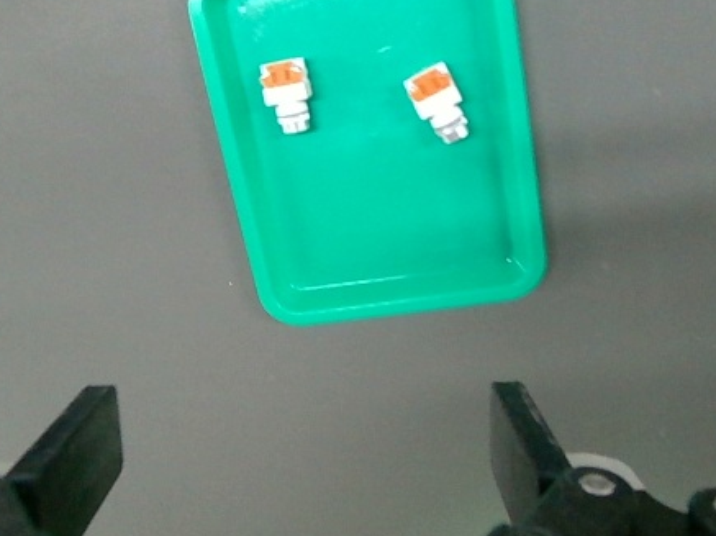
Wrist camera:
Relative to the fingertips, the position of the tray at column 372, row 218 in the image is higher.
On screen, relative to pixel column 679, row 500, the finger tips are higher.
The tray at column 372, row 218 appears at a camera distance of 59.3 centimetres.
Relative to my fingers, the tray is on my right.
